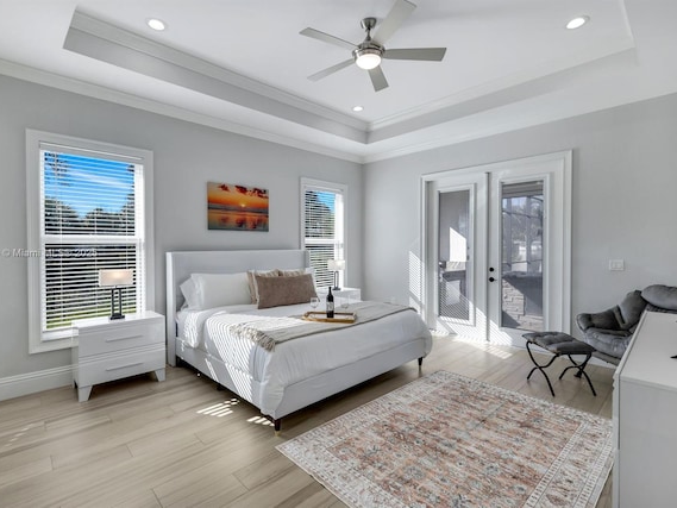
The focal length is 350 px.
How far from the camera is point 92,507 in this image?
1742 millimetres

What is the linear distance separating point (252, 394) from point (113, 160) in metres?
2.75

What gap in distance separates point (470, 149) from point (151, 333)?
450cm

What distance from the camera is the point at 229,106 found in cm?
380

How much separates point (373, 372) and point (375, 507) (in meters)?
1.41

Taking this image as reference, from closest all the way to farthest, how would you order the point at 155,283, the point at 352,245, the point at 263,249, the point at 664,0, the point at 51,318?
the point at 664,0
the point at 51,318
the point at 155,283
the point at 263,249
the point at 352,245

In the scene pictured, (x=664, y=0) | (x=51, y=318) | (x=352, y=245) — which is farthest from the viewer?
(x=352, y=245)

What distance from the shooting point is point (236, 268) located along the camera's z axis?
4.26 metres

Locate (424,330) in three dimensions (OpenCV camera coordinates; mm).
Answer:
(892, 796, 3682)

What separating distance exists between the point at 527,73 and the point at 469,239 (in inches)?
82.7

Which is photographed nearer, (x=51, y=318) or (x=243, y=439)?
(x=243, y=439)

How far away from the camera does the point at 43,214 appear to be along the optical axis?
10.1ft

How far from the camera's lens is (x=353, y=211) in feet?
19.9

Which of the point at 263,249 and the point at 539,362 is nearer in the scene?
the point at 539,362

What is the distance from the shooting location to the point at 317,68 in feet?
11.6

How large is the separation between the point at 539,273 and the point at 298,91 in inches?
144

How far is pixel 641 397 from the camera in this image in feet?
4.27

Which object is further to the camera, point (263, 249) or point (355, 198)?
point (355, 198)

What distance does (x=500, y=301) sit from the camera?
15.4 ft

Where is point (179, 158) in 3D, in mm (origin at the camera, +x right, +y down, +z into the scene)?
(-1827, -1090, 3924)

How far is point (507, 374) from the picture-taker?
3652 mm

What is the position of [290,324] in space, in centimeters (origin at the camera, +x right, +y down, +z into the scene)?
(-40, 59, 292)

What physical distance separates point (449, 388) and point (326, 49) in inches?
130
